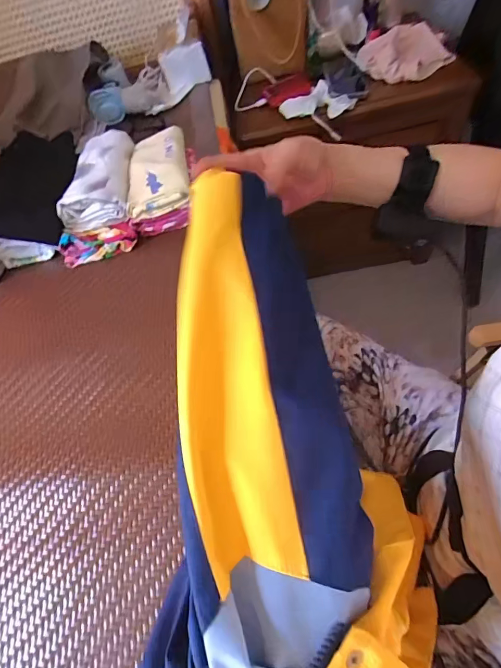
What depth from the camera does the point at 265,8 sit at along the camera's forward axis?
32.22 inches

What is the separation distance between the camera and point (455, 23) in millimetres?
876

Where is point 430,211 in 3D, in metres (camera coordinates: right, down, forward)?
(0.195, -0.130, 0.419)

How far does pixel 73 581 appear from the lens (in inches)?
13.03

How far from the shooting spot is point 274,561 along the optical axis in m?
0.200

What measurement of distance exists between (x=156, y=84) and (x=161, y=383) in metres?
0.795

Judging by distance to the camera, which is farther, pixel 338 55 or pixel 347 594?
pixel 338 55

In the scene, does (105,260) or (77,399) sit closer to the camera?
(77,399)

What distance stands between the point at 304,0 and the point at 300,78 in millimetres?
139

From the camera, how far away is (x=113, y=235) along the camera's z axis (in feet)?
1.926

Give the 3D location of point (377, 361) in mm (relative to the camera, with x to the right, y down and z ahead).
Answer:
(193, 44, 569)

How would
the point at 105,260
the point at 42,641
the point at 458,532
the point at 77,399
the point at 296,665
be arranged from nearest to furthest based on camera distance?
the point at 296,665
the point at 42,641
the point at 458,532
the point at 77,399
the point at 105,260

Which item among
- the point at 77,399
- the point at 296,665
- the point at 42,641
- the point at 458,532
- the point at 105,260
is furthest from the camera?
the point at 105,260

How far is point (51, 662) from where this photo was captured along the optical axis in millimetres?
297

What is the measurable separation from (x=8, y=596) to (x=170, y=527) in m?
0.166

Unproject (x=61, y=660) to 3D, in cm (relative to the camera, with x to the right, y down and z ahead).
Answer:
(-16.1, 27.9, 29.7)

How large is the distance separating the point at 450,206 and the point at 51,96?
0.809 metres

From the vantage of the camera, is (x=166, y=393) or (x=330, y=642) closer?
(x=330, y=642)

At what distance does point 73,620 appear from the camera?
0.313m

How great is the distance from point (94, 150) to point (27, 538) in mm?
571

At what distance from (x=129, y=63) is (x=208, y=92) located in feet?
0.810

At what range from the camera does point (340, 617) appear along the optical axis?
0.191 m

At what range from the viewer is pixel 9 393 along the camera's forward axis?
0.474 m
